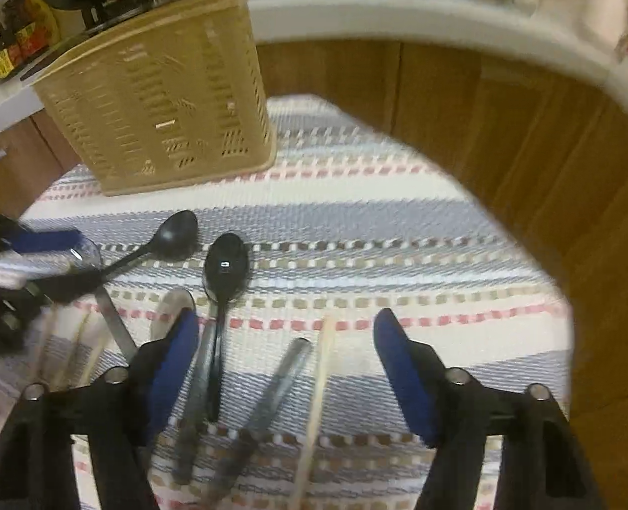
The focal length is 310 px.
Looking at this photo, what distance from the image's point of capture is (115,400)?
0.199 feet

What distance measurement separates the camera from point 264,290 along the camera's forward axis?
0.20m

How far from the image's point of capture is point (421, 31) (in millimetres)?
296

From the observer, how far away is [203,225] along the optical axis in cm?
23.1

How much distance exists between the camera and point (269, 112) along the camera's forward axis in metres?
0.31

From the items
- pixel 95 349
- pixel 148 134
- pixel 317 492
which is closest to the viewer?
pixel 317 492

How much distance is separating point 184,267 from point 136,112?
126 mm

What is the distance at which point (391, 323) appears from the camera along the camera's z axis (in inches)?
4.24

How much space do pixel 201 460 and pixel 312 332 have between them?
4.17 inches

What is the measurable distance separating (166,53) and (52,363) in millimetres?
253

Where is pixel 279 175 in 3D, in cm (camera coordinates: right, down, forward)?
(-2.9, -6.7, 25.3)

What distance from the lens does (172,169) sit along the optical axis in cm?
24.2

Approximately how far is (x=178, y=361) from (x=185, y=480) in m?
0.11

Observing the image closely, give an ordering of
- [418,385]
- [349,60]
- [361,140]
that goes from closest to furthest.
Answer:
1. [418,385]
2. [361,140]
3. [349,60]

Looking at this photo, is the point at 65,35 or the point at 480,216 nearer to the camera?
the point at 480,216

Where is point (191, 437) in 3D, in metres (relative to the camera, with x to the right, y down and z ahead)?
(-0.070, 0.111, 0.150)

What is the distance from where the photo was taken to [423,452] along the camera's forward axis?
140mm

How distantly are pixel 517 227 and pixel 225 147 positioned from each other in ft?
2.69

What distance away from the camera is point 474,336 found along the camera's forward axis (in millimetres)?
172

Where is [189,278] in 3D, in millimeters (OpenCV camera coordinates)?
(-89, 17, 207)

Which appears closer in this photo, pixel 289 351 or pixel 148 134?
pixel 289 351

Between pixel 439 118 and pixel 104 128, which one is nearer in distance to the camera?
pixel 104 128

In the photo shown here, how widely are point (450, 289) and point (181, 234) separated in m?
0.19
